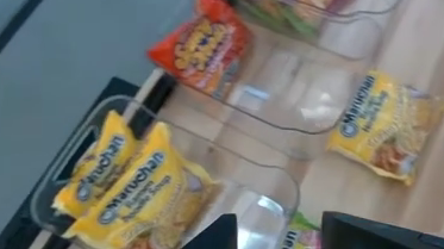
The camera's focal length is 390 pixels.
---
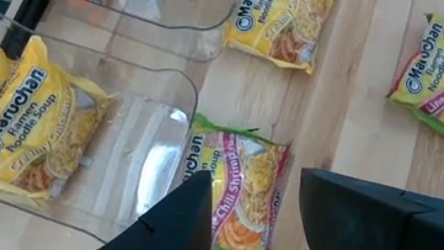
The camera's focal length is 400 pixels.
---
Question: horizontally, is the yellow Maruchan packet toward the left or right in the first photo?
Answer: Right

